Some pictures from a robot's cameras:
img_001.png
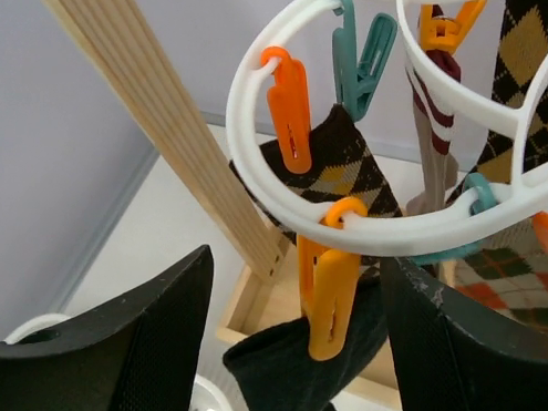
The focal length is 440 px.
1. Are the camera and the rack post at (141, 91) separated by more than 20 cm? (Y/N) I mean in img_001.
Y
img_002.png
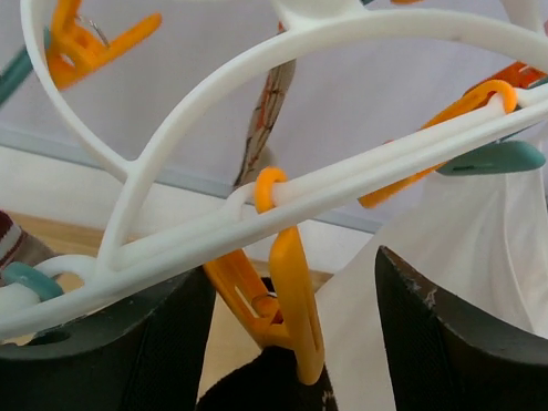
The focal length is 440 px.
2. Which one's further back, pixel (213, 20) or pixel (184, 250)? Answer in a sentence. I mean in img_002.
I'd go with pixel (213, 20).
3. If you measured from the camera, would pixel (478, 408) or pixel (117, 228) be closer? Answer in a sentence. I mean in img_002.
It looks like pixel (478, 408) is nearer.
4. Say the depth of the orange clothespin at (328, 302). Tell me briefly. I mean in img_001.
About 15.6 cm.
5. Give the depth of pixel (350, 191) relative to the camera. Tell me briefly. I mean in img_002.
Maybe 11.0 cm.
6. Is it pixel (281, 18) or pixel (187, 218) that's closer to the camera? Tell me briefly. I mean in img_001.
Pixel (281, 18).
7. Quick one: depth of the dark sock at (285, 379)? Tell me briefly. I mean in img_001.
Roughly 18.3 cm from the viewpoint.
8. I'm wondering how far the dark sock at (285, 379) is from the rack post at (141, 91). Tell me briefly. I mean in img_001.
Around 21.5 cm.
